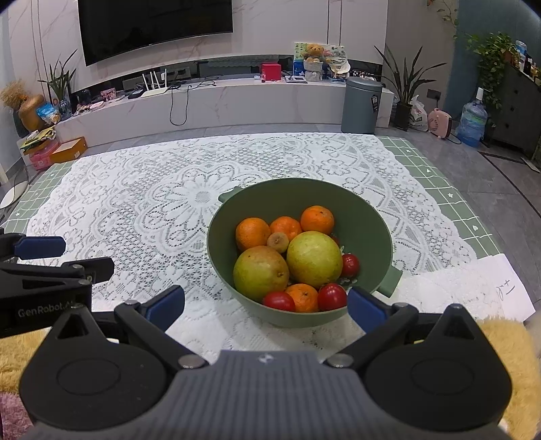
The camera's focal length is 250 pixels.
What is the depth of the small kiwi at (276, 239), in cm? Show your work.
Physical size ≈ 2.5 cm
Edges: (269, 235), (287, 246)
Size in pixels = √((287 − 269)² + (246 − 235)²) = 21 px
Depth = focal length × physical size / size in pixels = 250 × 2.5 / 21 = 29.8 cm
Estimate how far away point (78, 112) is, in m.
1.567
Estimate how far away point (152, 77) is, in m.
1.576
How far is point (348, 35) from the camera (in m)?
1.477
